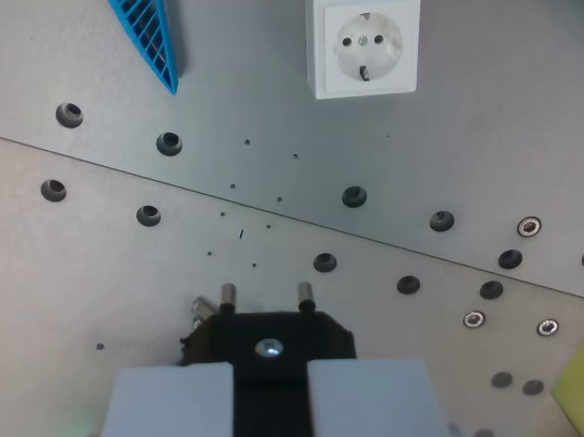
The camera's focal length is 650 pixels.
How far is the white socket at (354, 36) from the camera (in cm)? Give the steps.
Actual size: about 6.4 cm
Edges: (307, 38), (418, 34)
Size in pixels = sqrt((418 - 307)^2 + (38 - 34)^2) = 111 px
Distance from the camera = focal length * actual size / size in pixels = 650 * 6.4 / 111 = 37.5 cm
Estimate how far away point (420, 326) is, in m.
0.534
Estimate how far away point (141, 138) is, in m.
0.458
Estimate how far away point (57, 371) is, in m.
0.557
